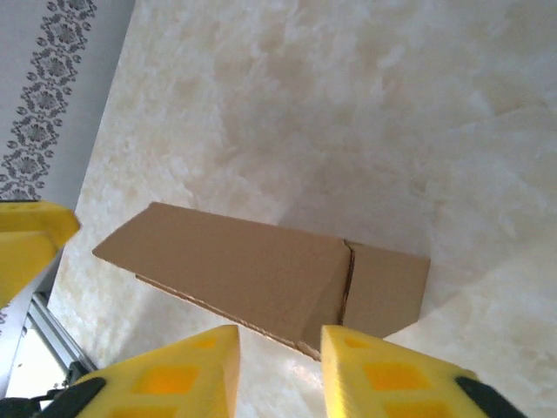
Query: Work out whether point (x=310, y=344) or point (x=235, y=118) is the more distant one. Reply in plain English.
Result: Point (x=235, y=118) is further.
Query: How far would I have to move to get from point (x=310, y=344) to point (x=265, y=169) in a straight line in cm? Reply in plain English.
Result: 26.7 centimeters
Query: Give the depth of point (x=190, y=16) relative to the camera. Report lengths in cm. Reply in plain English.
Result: Close to 49.7 centimeters.
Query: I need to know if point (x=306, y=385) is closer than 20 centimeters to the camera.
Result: No
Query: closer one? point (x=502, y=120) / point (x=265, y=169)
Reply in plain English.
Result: The nearer one is point (x=502, y=120).
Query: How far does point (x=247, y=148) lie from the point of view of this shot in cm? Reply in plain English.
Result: Point (x=247, y=148) sits about 39.5 centimeters away.
